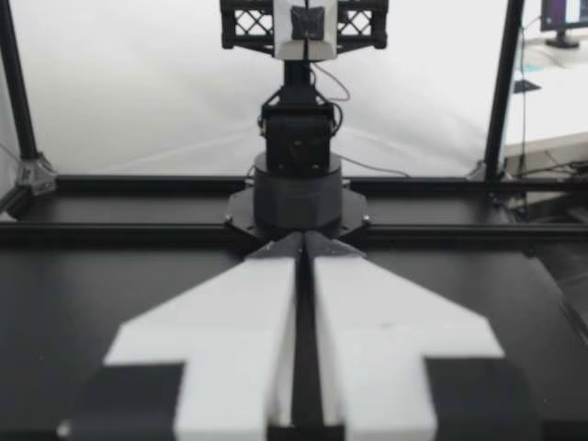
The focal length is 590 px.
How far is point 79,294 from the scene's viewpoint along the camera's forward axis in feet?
2.210

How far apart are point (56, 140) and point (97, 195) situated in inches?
5.28

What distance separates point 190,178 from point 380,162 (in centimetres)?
31.7

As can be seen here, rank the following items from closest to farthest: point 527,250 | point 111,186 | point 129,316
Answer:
point 129,316 → point 527,250 → point 111,186

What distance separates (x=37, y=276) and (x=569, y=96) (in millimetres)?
1206

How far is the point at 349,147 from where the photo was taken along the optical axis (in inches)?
39.22

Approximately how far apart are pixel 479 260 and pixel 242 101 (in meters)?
0.492

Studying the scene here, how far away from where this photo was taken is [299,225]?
0.764 m

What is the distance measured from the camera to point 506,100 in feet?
2.915

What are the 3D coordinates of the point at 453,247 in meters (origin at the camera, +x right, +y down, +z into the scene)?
(0.185, 0.040, 0.770)

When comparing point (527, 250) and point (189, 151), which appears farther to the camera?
point (189, 151)

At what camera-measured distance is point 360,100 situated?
3.138ft

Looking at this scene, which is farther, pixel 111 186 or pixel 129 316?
pixel 111 186

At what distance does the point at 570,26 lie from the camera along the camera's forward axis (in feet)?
5.049

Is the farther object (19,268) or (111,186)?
(111,186)

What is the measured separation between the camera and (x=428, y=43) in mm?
892

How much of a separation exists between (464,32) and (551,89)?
659 millimetres

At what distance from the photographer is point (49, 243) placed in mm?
776

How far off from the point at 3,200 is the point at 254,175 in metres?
0.384

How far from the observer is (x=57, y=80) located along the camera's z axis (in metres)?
0.922

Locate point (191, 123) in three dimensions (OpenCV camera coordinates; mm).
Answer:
(-208, -162, 1010)

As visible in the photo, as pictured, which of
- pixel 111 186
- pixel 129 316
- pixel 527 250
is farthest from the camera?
pixel 111 186

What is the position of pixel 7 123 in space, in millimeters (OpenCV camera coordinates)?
(-458, -142, 881)
